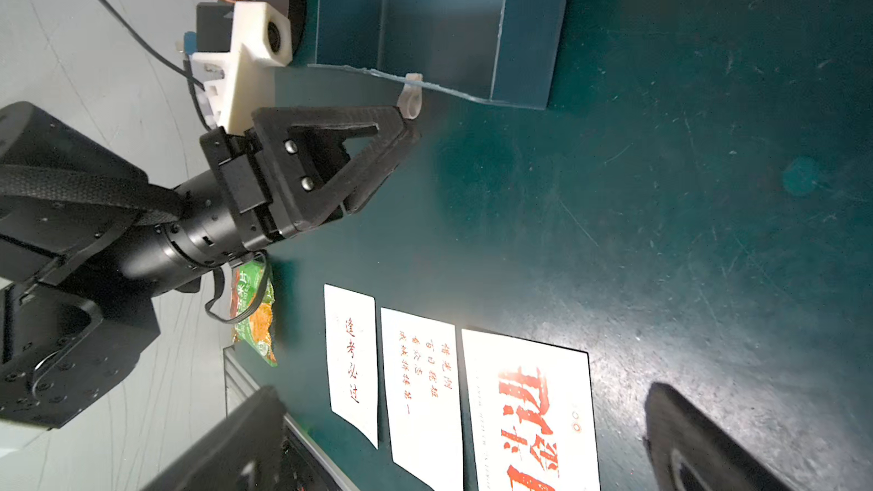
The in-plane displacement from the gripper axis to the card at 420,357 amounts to 3 centimeters left and 17 centimeters down.
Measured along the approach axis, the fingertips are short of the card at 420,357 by 17 centimeters.
